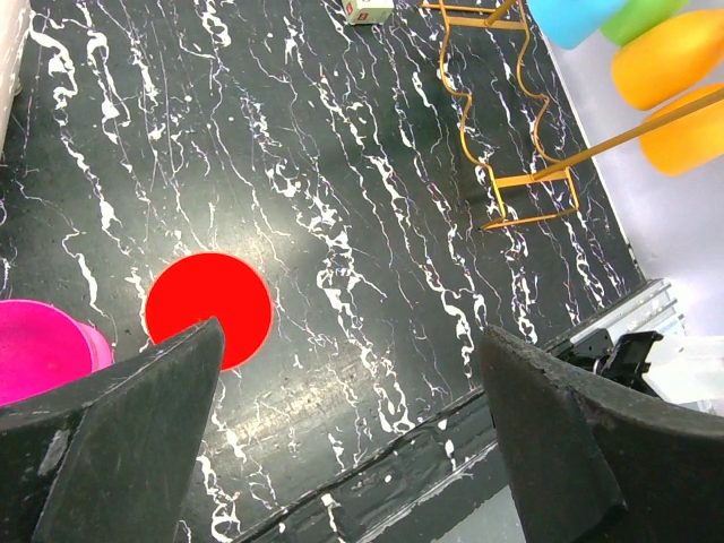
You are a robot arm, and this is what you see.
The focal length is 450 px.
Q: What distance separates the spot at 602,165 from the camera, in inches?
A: 29.3in
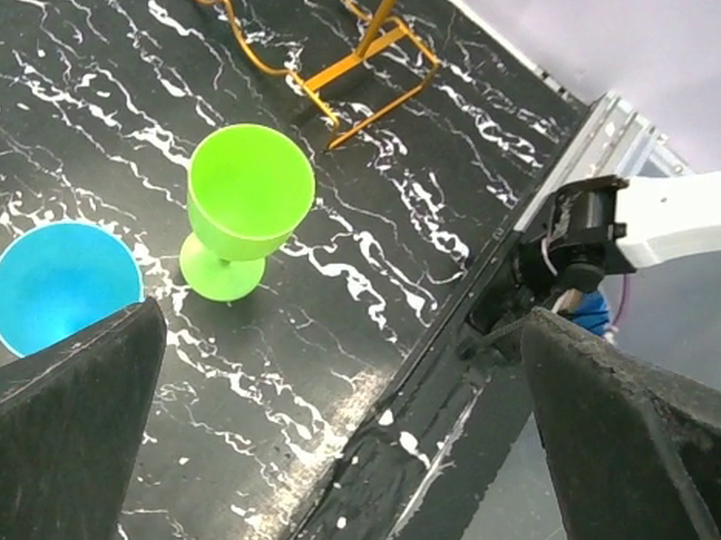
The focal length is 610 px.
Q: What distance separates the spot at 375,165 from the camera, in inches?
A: 24.5in
